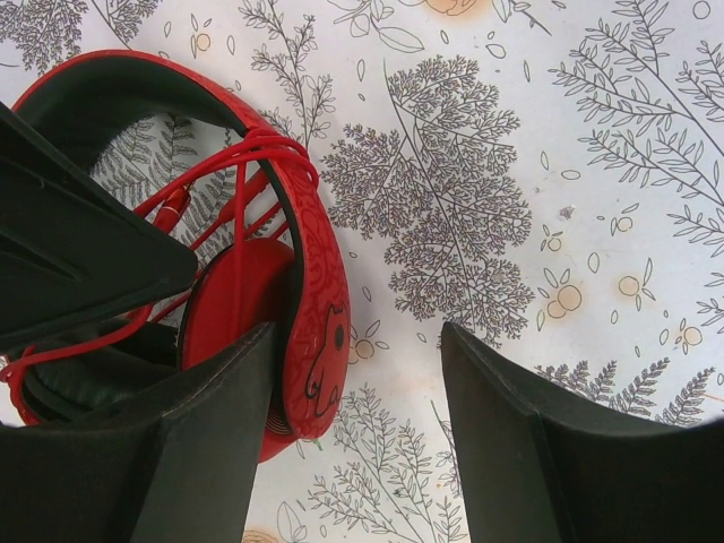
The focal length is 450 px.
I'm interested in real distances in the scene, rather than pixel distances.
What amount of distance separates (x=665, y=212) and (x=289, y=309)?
15.6 centimetres

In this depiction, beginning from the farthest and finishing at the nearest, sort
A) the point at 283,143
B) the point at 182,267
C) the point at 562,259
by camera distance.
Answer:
the point at 562,259 > the point at 283,143 > the point at 182,267

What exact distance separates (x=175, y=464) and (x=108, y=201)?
3.04 inches

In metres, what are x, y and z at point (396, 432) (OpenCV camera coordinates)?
(0.017, 0.078, 0.221)

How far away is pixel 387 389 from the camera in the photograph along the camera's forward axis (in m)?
0.22

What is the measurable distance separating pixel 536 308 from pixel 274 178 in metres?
0.13

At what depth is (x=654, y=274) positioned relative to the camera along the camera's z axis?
0.606ft

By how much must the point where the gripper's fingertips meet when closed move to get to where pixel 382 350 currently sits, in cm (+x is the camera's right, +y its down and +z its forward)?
(1.1, 1.6, 6.6)

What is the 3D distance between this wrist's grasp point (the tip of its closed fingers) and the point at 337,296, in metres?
0.02

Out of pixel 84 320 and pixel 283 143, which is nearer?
pixel 84 320

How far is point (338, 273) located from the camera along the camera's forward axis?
0.557 feet

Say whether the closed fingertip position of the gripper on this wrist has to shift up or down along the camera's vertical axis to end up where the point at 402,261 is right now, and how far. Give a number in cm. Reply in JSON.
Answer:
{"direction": "up", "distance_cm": 2.6}

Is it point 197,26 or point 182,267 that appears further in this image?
point 197,26

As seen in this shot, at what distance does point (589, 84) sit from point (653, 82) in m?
0.02

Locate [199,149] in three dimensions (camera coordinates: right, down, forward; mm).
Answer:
(-79, -61, 215)

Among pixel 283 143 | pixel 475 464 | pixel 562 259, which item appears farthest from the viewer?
pixel 562 259

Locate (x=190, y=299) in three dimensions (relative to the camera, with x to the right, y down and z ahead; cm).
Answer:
(-5.4, 0.7, 14.1)

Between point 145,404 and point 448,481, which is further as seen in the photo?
point 448,481

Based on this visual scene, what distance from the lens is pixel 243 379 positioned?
109 mm

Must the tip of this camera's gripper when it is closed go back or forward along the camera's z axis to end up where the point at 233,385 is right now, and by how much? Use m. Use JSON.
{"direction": "back", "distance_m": 0.048}

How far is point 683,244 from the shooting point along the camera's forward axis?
0.18 meters

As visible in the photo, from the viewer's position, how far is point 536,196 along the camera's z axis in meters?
0.19

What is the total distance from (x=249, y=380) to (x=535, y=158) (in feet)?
0.48

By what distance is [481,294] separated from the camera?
0.20m

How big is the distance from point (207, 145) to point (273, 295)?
0.10 m

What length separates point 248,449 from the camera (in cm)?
11.3

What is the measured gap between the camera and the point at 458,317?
0.20 meters
